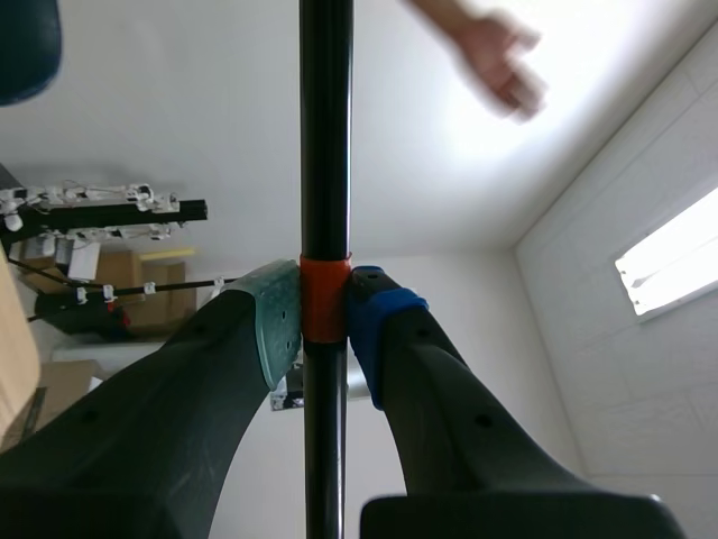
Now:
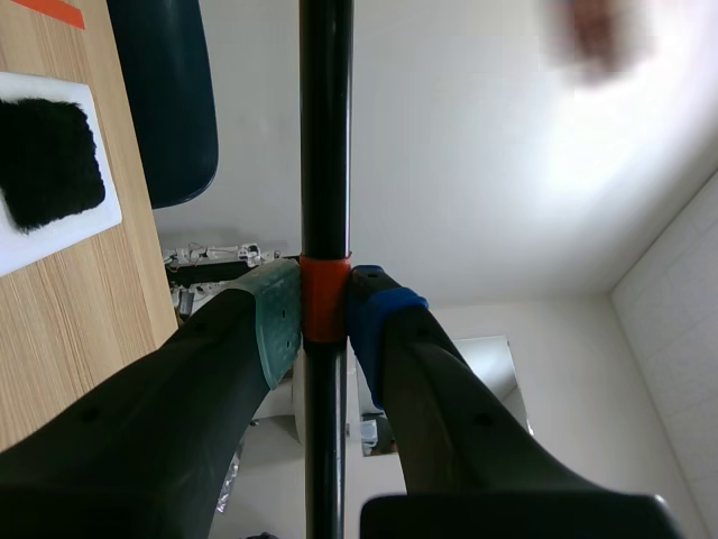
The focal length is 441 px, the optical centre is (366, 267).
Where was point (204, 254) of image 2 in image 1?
[83, 194]
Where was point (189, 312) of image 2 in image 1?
[68, 262]
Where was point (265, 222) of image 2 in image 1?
[158, 160]
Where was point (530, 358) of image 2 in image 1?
[438, 310]
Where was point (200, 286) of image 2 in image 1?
[81, 232]
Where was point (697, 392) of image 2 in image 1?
[583, 338]
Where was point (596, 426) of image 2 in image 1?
[495, 372]
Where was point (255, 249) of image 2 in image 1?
[146, 191]
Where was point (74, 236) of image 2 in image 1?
out of view
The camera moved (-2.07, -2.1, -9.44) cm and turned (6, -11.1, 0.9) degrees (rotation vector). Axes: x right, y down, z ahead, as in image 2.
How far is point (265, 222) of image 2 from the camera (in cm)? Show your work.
Match in image 1: (158, 160)
Lens distortion: small
Corrected for the turn = (158, 160) rotated by (-6, 11.1, -0.9) degrees = (256, 216)
Disparity in x = 256 − 265 = -9 px, too small to triangulate
Depth by eye ≈ 194.1 cm
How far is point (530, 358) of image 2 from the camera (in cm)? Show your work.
Match in image 1: (438, 310)
Lens distortion: small
Corrected for the turn = (438, 310) rotated by (-6, 11.1, -0.9) degrees = (533, 359)
Disparity in x = 533 − 530 = 3 px, too small to triangulate
Depth by eye ≈ 255.1 cm
